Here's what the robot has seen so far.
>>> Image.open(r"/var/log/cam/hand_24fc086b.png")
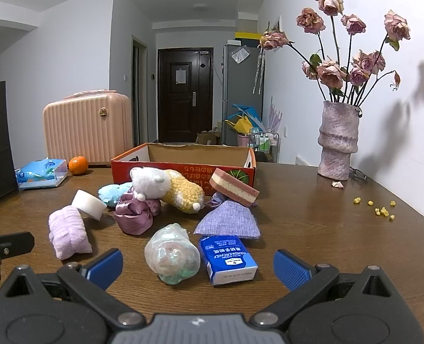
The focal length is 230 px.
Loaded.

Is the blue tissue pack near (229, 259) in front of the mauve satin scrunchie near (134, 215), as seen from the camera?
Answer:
Yep
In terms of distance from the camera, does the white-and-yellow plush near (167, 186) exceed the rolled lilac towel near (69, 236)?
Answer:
Yep
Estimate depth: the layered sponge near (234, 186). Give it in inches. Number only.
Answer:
14.7
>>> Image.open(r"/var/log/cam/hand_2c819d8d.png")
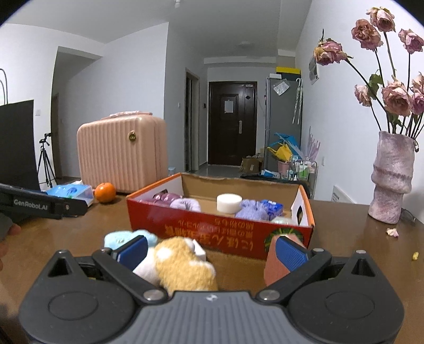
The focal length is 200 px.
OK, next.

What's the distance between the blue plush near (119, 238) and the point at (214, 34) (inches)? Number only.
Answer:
147.7
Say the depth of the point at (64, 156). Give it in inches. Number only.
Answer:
131.1
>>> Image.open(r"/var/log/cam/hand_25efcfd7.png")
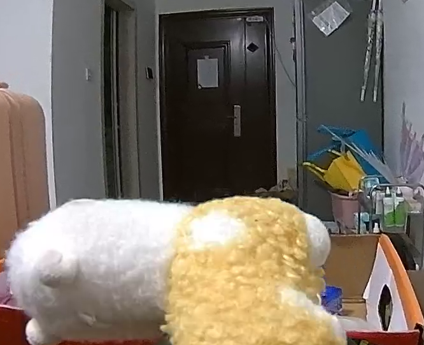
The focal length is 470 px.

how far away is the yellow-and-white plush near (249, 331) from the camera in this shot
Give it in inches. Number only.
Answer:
4.3
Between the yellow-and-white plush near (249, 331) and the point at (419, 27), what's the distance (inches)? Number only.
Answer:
86.0
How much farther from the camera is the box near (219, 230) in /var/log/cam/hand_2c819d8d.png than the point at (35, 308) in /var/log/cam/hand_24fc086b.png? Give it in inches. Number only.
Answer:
10.0
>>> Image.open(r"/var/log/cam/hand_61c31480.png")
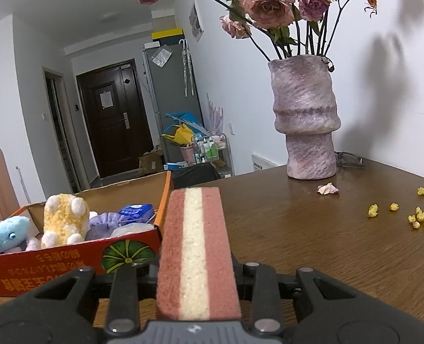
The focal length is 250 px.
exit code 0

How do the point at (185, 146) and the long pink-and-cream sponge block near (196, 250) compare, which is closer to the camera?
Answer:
long pink-and-cream sponge block near (196, 250)
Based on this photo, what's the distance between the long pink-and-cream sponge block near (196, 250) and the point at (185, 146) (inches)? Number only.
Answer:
99.4
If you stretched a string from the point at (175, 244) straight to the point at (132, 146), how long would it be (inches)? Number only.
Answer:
187.8
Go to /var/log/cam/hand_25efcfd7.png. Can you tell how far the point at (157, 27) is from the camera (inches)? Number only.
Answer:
190.2
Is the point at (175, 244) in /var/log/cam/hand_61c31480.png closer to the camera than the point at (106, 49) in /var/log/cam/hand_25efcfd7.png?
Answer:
Yep
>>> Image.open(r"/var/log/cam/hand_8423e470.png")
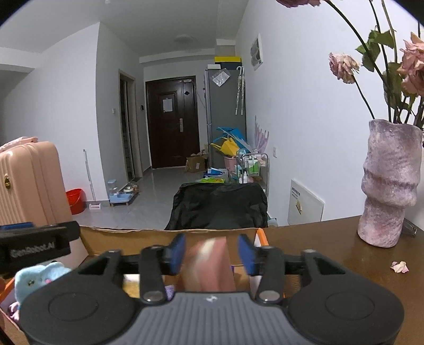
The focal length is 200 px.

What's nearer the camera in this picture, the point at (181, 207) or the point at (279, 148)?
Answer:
point at (181, 207)
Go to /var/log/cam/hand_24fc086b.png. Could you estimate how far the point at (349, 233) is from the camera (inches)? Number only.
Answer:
14.2
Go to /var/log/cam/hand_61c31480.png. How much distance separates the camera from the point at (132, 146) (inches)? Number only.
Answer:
180.9
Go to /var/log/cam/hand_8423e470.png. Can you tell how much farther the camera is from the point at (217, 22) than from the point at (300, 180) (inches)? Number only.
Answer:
39.4
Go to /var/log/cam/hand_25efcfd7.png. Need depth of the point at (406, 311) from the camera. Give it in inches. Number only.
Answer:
10.0
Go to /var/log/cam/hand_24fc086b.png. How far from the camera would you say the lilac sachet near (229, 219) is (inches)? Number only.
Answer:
13.3
